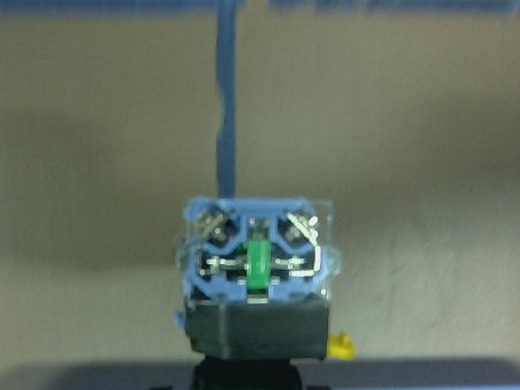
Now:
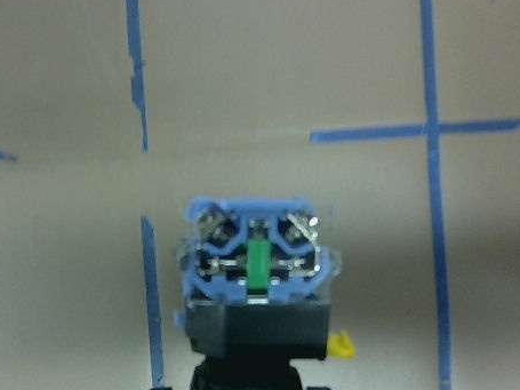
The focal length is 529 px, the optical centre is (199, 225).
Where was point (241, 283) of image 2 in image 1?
moved
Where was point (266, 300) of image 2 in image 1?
moved
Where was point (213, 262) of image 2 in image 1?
moved
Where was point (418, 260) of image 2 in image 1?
out of view
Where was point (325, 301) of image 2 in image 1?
moved
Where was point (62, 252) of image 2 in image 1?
out of view
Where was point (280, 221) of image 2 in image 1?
moved
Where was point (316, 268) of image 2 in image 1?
moved
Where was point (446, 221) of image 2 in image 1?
out of view
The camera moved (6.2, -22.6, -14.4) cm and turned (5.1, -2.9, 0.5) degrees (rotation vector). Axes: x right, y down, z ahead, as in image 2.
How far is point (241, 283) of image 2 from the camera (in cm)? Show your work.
Match in image 1: it moved, so can't triangulate
Depth by eye ≈ 12.9 cm
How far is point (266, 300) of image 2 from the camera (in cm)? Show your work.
Match in image 1: it moved, so can't triangulate
Depth by eye ≈ 12.9 cm
